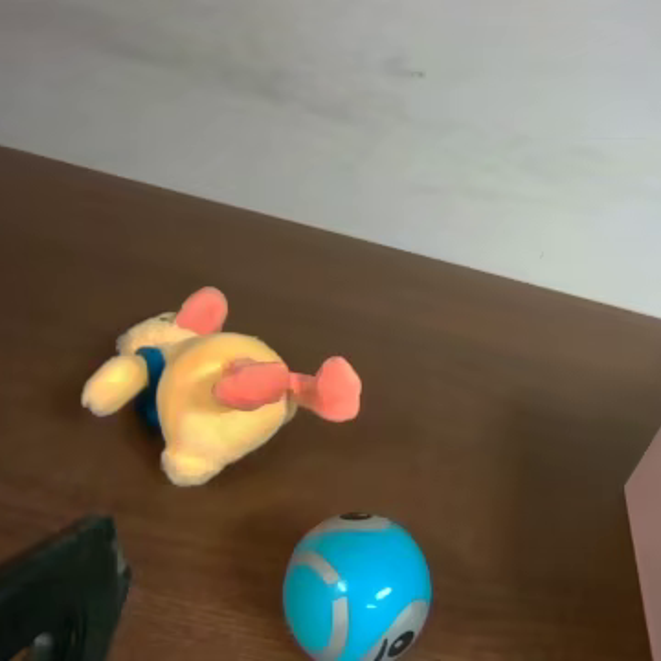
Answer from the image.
Query: To line the blue ball up horizontally with the yellow plush toy in the image, which way should it not slide, right or left?
Result: right
Query: A lid slides in horizontally and hides the blue ball only after hiding the yellow plush toy. From which side of the image does it enter: right or left?
Result: left
Query: After a quarter turn clockwise of the image, which of the blue ball or the yellow plush toy lies closer to the left edge?
Result: the blue ball
